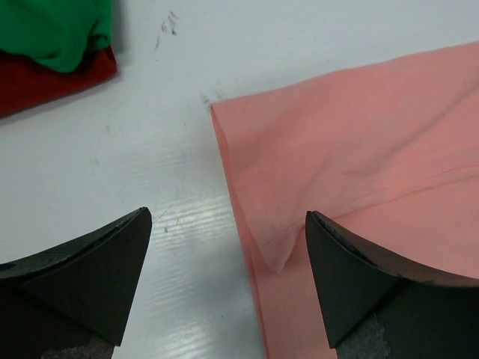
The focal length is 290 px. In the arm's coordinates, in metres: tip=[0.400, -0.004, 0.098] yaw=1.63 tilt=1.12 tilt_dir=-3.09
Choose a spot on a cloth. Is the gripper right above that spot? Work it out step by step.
Cloth: at (370, 146)
Going straight down, the gripper lands at: (229, 228)
Error right in the picture ≈ 0.117 m
Error up in the picture ≈ 0.069 m
Picture right, in the arm's axes = (cos(yaw), sin(yaw)) = (cos(1.63), sin(1.63)) = (-0.059, 0.998)
Picture up, in the arm's axes = (-sin(yaw), cos(yaw)) = (-0.998, -0.059)
Move = error right × picture right + error up × picture up = 0.117 × (-0.059, 0.998) + 0.069 × (-0.998, -0.059) = (-0.076, 0.113) m
New position = tip + move = (0.400, -0.004) + (-0.076, 0.113) = (0.324, 0.109) m
Length of the move = √((-0.076)² + 0.113²) = 0.136 m
Lined up (within 0.02 m)? 0.136 ≥ 0.02, so no
